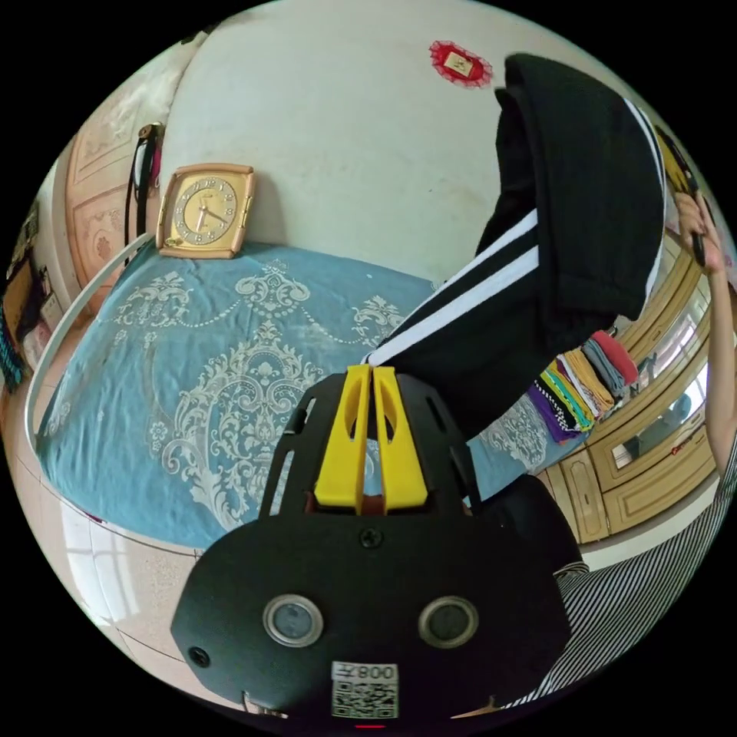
[request] The spot at (190, 418) vs the spot at (238, 224), which is nearer the lens? Answer in a sentence.
[reply] The spot at (190, 418) is closest.
[request] The spot at (281, 394) vs the spot at (389, 549), which is nearer the lens? Answer in a sentence.
[reply] The spot at (389, 549) is closest.
[request] The spot at (299, 310) vs the spot at (487, 495), which is nearer the lens? Answer in a sentence.
[reply] The spot at (487, 495) is closest.
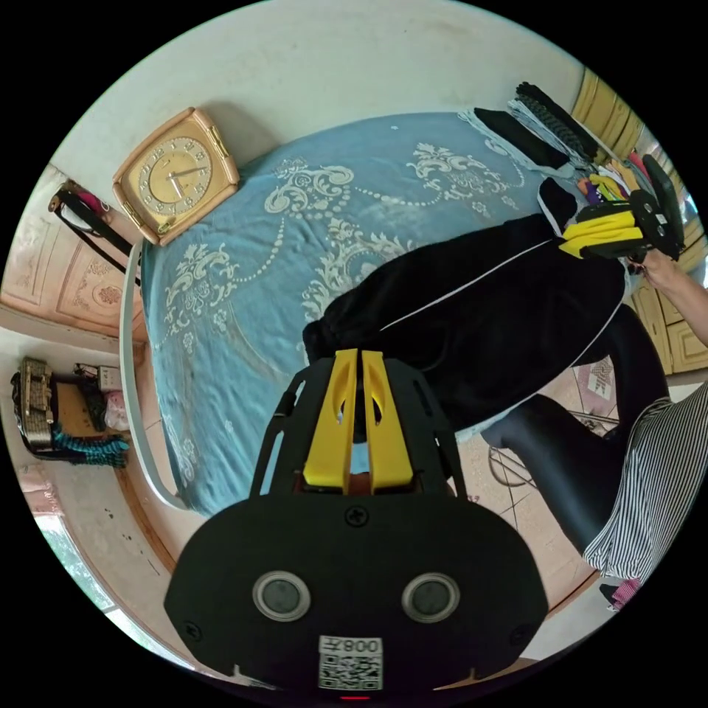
[request] The spot at (172, 371) vs the spot at (373, 523), which is nearer the lens? Answer in a sentence.
[reply] The spot at (373, 523) is closest.
[request] The spot at (467, 331) vs the spot at (198, 347), which is nearer the lens? Answer in a sentence.
[reply] The spot at (467, 331) is closest.
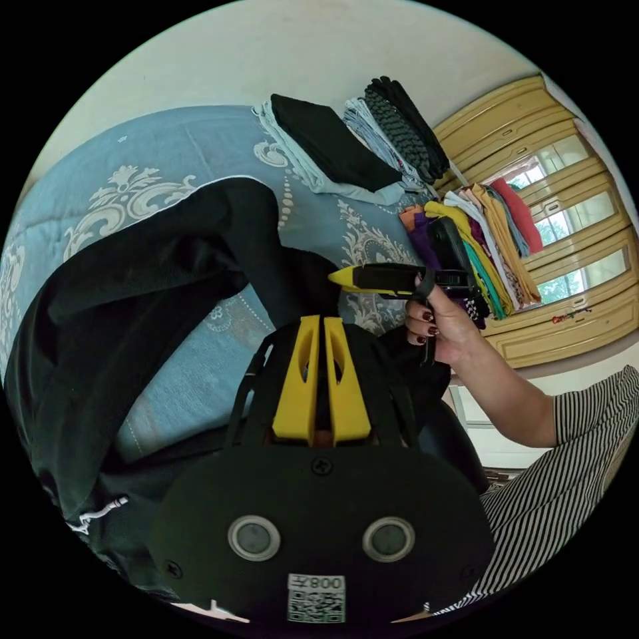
[request] The spot at (273, 393) vs the spot at (470, 244), which is nearer the lens? Answer in a sentence.
[reply] The spot at (273, 393) is closest.
[request] The spot at (315, 210) vs the spot at (208, 289), which is nearer the lens? Answer in a sentence.
[reply] The spot at (208, 289) is closest.
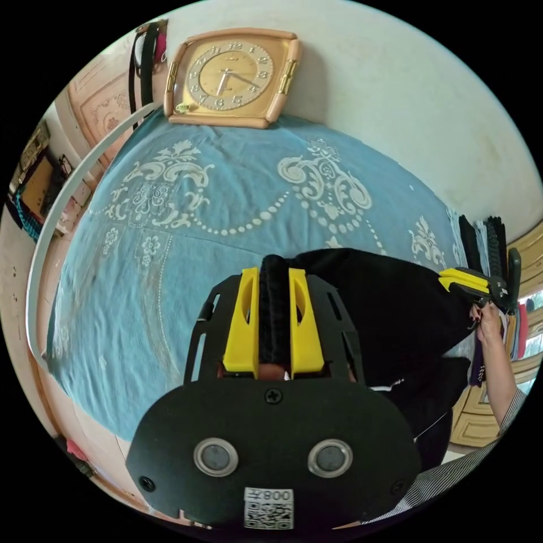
[request] The spot at (398, 178) vs the spot at (240, 169), which is nearer the lens? Answer in a sentence.
[reply] The spot at (240, 169) is closest.
